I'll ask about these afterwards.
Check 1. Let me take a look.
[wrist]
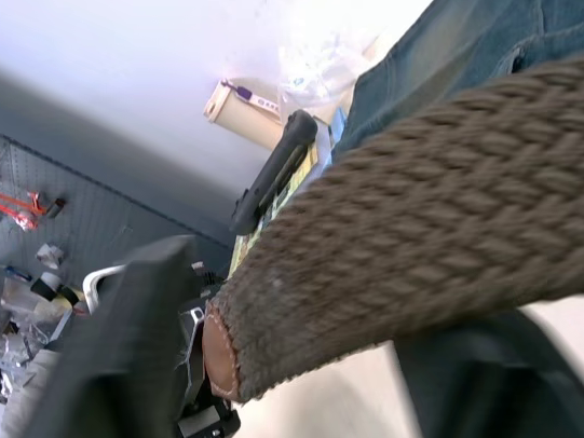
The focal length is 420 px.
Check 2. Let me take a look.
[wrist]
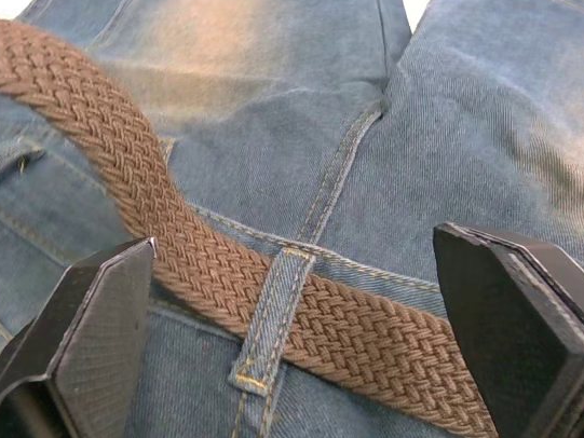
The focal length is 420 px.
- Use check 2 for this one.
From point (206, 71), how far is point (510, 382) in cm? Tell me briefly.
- ~24.0 cm
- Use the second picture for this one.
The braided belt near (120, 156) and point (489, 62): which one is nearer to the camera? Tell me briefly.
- Looks like the braided belt near (120, 156).
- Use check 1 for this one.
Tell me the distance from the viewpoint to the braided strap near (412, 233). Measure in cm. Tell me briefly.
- Approximately 6.3 cm.
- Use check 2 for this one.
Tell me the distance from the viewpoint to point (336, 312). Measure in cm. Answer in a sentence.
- That's 15.0 cm.
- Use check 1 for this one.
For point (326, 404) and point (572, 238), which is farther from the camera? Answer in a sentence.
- Point (326, 404) is farther.
